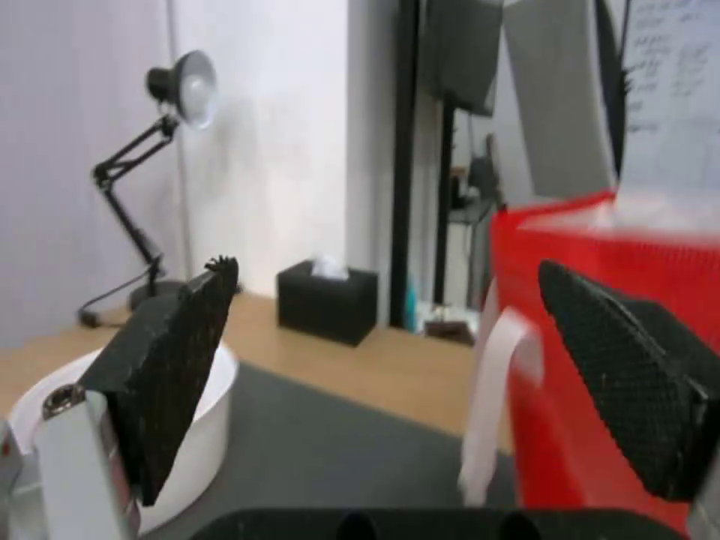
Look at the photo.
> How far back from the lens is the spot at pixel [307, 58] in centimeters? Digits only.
84.8
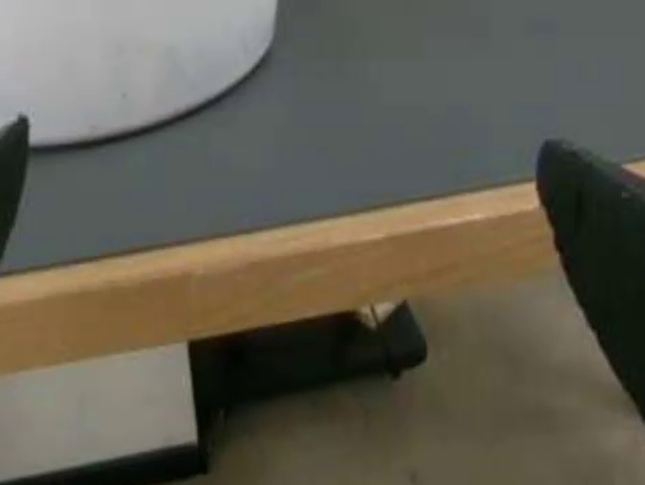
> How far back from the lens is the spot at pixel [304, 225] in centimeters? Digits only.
25.5
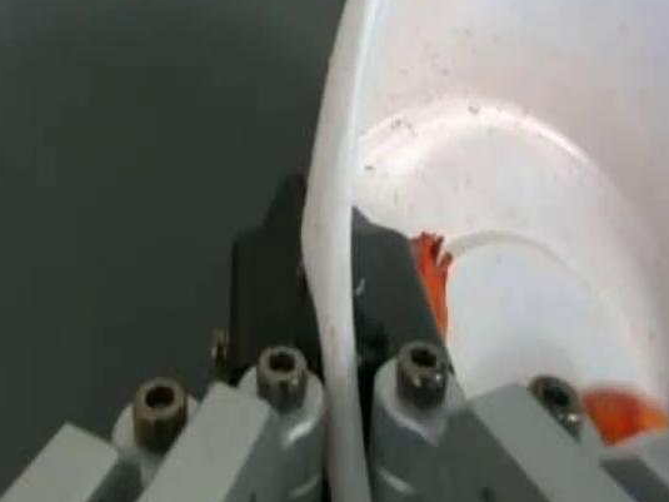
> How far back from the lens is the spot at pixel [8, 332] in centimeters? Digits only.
18.9
